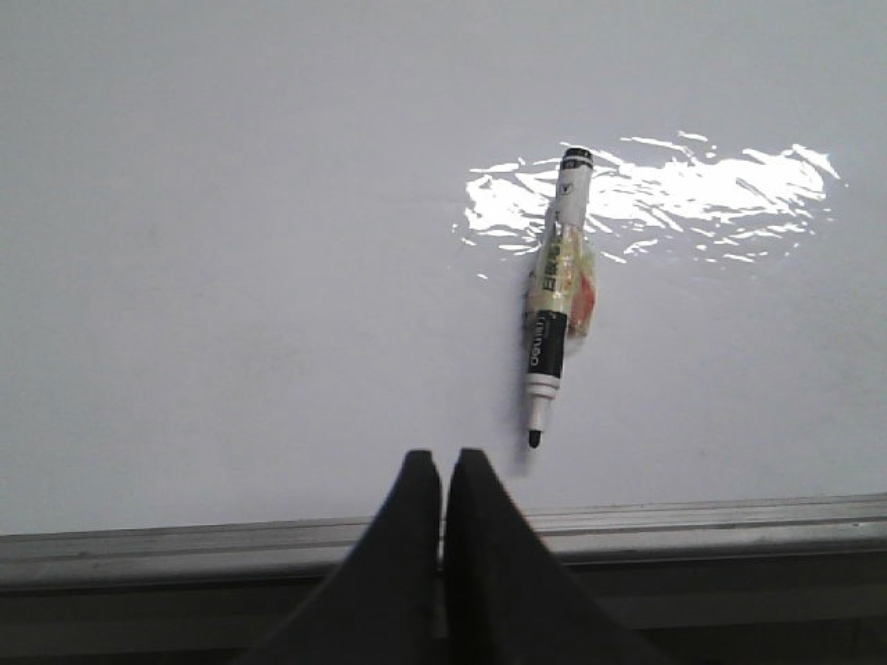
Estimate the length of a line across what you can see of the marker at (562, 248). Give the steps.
Real span ≈ 11.1 cm
Opposite edges: (558, 389), (566, 150)
Apparent span = sqrt((566 - 558)^2 + (389 - 150)^2) = 239 px
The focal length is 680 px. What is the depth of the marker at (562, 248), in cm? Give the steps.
Distance = focal length * real span / apparent span = 680 * 11.1 / 239 = 31.6 cm
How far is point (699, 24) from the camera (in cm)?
37.3
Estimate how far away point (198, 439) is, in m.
0.295
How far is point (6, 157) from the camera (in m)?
0.339
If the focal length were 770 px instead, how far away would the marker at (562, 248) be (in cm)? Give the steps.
Distance = focal length * real span / apparent span = 770 * 11.1 / 239 = 35.8 cm
